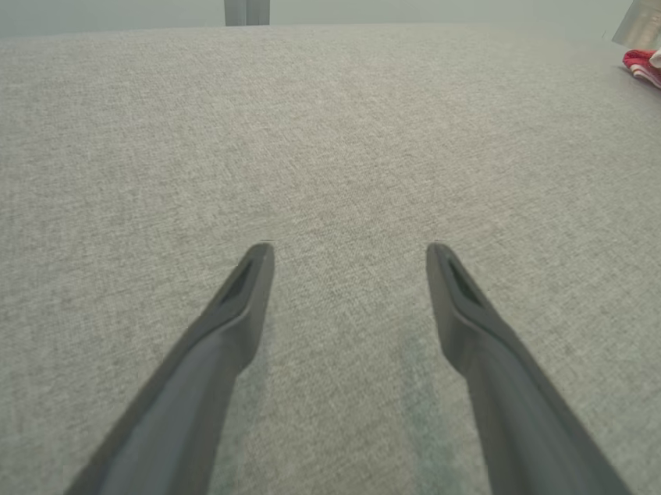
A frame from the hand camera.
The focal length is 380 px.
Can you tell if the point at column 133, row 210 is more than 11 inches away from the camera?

no

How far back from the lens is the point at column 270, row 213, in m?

Its depth is about 0.148 meters.

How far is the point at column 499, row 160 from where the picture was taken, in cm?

I'd say 19.7 centimeters.

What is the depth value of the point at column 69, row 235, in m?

0.129 meters.

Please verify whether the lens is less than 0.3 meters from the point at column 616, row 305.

yes

